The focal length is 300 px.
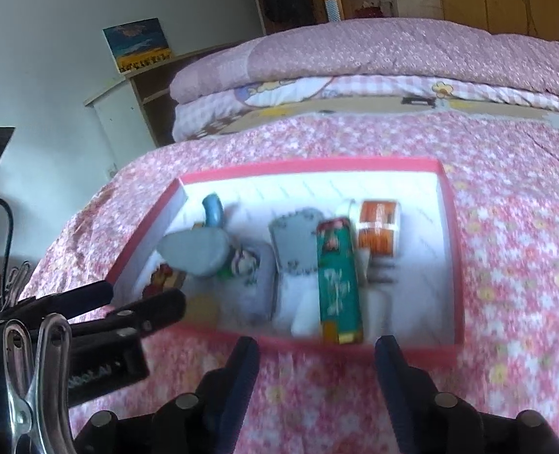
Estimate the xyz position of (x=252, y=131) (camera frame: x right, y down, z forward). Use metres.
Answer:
(-0.046, -0.155, 0.471)

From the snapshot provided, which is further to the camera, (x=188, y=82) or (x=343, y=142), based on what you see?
(x=188, y=82)

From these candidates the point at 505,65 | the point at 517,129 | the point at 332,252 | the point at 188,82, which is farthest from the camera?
the point at 188,82

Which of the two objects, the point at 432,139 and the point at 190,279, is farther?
the point at 432,139

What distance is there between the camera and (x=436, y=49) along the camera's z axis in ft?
1.765

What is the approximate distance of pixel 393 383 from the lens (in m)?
0.079

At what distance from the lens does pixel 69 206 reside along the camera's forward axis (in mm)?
1268

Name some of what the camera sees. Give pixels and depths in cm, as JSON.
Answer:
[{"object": "green tube", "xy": [338, 280], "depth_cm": 16.3}]

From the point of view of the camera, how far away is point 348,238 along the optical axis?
0.177 m

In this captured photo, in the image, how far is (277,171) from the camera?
298 millimetres

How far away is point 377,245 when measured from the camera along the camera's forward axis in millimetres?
186

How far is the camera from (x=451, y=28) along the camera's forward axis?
54.9 cm

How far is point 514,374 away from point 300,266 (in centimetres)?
16.6

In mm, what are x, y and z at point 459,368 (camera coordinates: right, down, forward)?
(104, 81, 137)

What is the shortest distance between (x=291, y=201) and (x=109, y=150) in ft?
5.214

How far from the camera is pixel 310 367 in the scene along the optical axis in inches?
6.63

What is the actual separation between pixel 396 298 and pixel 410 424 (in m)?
0.131

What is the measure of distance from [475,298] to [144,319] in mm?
199
